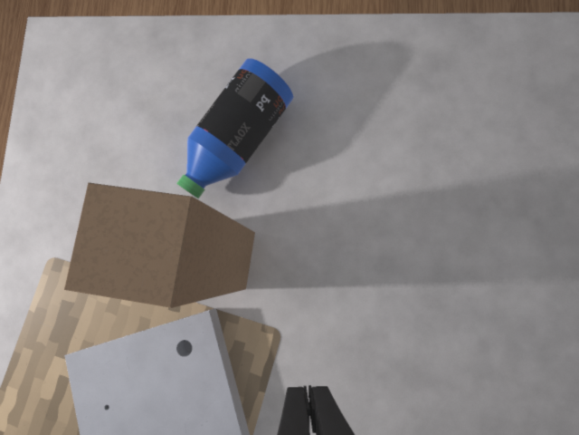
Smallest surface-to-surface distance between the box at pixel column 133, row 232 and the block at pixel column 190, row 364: 2.6 centimetres
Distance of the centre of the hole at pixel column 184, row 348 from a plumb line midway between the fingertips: 14.9 centimetres
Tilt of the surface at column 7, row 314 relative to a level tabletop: 0°
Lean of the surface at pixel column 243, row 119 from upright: 62°
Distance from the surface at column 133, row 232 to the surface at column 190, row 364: 23.0 centimetres
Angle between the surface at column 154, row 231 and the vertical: 90°
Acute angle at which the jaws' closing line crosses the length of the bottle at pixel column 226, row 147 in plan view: 53°
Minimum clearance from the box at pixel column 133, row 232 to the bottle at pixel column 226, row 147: 2.6 centimetres
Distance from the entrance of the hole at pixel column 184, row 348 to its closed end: 2.1 centimetres
